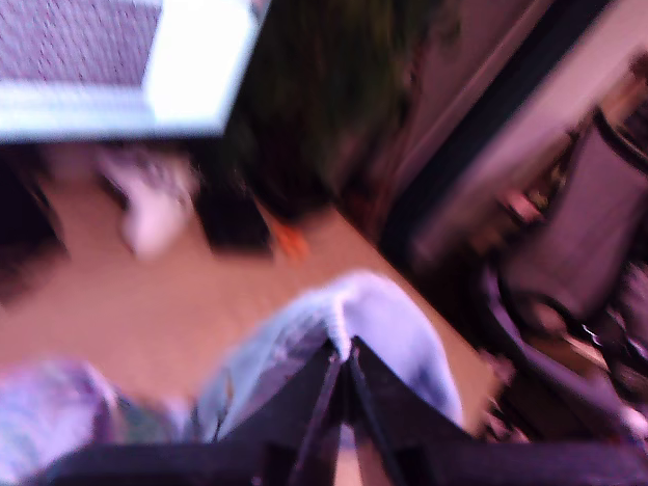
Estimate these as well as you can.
Question: Please compute the straight-line distance between the spot at pixel 275,236 and the spot at pixel 222,357.
A: 0.227 m
B: 0.468 m
C: 0.964 m
D: 1.987 m
Answer: A: 0.227 m

Question: Which is further into the scene, the spot at pixel 222,357 or the spot at pixel 474,91?
A: the spot at pixel 222,357
B: the spot at pixel 474,91
Answer: B: the spot at pixel 474,91

Question: I need to know: is the spot at pixel 130,194 nearer the camera than the spot at pixel 275,236 is?
A: No
B: Yes
Answer: B: Yes

Question: How far back from the lens is the spot at pixel 3,244?
A: 0.433 m
B: 0.690 m
Answer: A: 0.433 m

Question: the depth at the spot at pixel 115,105?
A: 0.738 m
B: 0.145 m
C: 0.429 m
D: 0.250 m
Answer: C: 0.429 m

